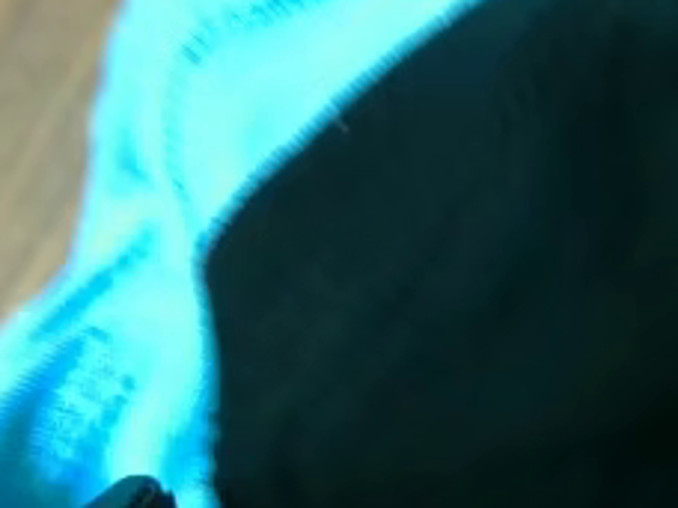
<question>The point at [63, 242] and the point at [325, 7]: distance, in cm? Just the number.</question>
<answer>5.1</answer>
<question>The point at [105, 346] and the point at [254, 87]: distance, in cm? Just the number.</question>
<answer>3.8</answer>
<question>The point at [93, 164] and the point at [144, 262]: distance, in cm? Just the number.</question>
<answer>2.0</answer>
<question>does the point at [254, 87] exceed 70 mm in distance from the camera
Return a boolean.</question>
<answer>True</answer>
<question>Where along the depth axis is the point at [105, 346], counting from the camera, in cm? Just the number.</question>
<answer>12.8</answer>
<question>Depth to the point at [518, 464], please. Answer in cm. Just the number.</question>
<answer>11.0</answer>
